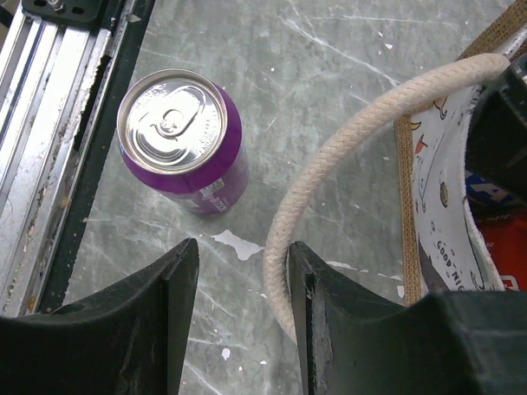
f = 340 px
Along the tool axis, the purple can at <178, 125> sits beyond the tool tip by 0.052 m.
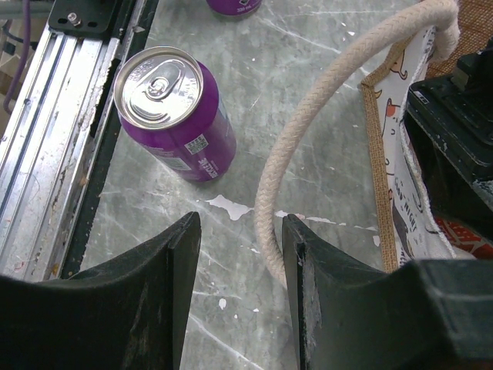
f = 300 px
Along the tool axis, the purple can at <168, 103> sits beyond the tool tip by 0.064 m.
